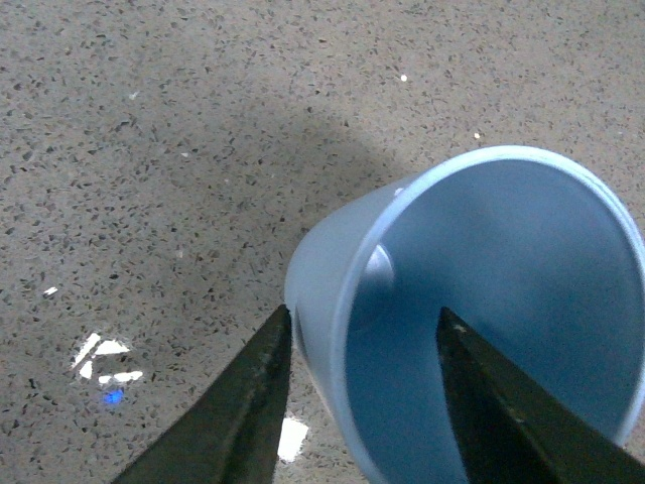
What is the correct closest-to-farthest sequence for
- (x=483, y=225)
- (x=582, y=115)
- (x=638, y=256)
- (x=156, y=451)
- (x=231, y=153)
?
(x=156, y=451) → (x=638, y=256) → (x=483, y=225) → (x=231, y=153) → (x=582, y=115)

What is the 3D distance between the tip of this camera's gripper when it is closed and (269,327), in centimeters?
2.4

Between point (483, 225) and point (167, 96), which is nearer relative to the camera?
point (483, 225)

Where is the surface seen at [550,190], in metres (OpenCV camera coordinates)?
(0.053, -0.013, 0.092)

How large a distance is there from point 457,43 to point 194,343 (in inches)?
7.82

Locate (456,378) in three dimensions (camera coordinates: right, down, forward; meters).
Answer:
(0.029, 0.028, 0.087)

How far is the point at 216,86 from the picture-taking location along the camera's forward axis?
0.170m

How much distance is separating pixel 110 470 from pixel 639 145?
1.095ft

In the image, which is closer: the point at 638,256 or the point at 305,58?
the point at 638,256

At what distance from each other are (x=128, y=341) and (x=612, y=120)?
0.294 m

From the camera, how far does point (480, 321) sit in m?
0.132

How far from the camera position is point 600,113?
24.4cm

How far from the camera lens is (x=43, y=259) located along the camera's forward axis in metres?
0.145

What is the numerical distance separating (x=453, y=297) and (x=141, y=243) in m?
0.120

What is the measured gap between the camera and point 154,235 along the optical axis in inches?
6.20

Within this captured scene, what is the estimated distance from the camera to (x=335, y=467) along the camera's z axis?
0.576 feet

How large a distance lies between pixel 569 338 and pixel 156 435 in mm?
145

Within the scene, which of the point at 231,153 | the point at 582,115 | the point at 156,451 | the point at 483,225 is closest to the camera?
the point at 156,451

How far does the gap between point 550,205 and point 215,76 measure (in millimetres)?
139

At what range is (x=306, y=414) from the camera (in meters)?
0.173

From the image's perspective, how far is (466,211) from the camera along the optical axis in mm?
125

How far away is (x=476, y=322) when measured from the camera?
13.3cm

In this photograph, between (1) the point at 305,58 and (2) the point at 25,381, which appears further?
(1) the point at 305,58

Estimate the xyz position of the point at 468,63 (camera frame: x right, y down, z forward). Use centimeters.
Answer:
(7.8, -9.9, 21.4)

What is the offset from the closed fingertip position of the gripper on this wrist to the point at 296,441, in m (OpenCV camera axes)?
(-0.020, 0.061, 0.070)

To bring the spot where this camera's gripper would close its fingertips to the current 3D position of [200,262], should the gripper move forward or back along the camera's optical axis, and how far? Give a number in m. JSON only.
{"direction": "forward", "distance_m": 0.061}

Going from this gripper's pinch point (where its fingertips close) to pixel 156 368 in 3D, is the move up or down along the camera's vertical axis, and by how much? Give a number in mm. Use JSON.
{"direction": "down", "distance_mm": 25}
